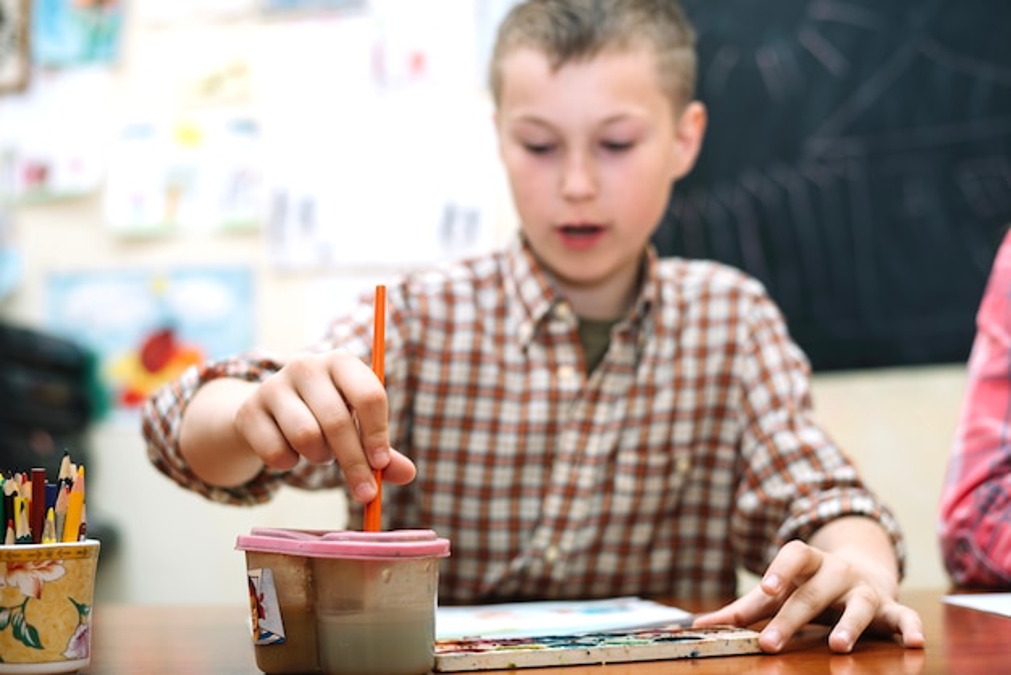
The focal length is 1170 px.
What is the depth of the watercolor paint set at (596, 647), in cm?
64.7
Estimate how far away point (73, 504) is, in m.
0.62
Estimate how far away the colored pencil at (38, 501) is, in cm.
60.9
